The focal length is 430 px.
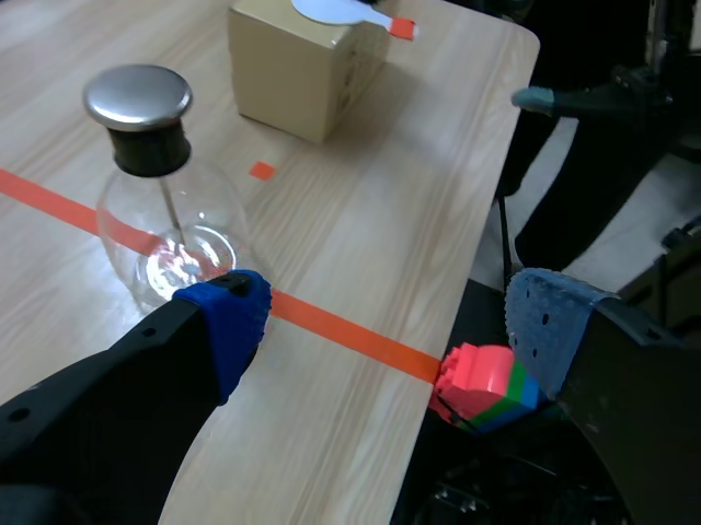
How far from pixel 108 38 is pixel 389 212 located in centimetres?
38.1

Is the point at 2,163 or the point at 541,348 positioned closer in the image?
the point at 541,348

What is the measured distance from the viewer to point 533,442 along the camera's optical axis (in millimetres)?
279

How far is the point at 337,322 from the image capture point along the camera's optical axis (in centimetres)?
32.4

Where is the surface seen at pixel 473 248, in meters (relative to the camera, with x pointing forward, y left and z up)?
(0.377, -0.105, 0.020)

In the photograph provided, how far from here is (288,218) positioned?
372 mm

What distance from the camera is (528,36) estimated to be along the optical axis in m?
0.587

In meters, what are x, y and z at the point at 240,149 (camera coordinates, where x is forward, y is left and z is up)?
(0.409, 0.108, 0.117)

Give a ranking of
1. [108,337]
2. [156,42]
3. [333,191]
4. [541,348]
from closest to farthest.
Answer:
[541,348], [108,337], [333,191], [156,42]

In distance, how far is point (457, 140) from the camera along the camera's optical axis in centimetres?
45.3

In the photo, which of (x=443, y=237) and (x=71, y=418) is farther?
(x=443, y=237)

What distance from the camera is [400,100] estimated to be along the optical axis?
479mm

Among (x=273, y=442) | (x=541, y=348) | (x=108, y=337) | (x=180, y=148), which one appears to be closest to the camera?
(x=541, y=348)

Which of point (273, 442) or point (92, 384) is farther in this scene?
point (273, 442)

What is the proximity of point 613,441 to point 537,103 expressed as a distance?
11.50 inches

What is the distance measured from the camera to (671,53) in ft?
1.021

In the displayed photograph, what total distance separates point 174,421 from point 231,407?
0.207 metres

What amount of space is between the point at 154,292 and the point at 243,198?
125 mm

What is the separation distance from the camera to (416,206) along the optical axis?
396mm

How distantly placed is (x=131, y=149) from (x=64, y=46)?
0.365 metres

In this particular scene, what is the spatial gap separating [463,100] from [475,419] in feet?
1.182

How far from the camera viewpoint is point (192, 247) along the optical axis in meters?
0.272

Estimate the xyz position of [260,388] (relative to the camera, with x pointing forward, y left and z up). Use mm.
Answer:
(291, 63, -79)
